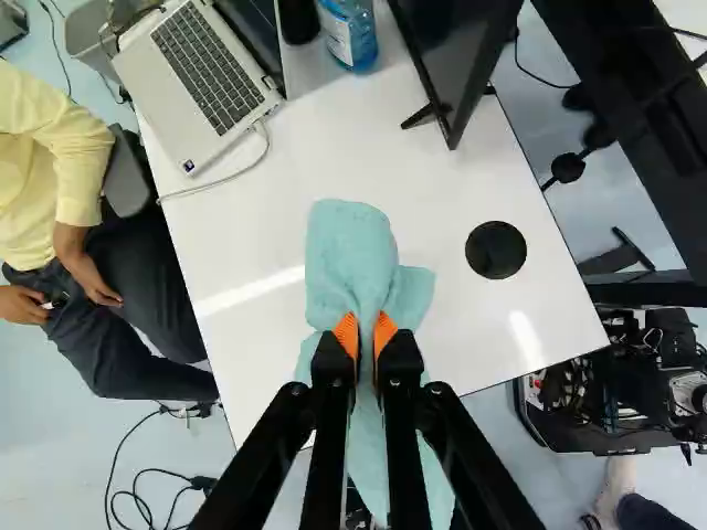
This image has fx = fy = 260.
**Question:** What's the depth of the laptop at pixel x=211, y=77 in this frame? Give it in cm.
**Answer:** 46.0 cm

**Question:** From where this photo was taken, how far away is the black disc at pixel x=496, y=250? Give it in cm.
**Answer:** 40.2 cm

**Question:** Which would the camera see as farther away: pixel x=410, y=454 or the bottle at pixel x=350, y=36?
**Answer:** the bottle at pixel x=350, y=36

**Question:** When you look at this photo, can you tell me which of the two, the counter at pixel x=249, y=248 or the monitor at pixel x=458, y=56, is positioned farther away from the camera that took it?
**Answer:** the counter

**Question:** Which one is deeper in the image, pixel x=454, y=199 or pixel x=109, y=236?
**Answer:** pixel x=109, y=236

